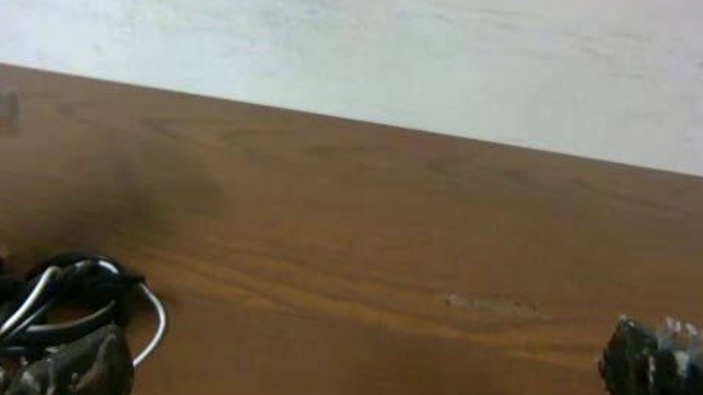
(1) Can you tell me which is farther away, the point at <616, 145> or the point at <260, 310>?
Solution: the point at <616, 145>
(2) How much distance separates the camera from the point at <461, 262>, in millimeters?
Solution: 386 mm
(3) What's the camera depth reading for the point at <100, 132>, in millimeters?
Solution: 518 mm
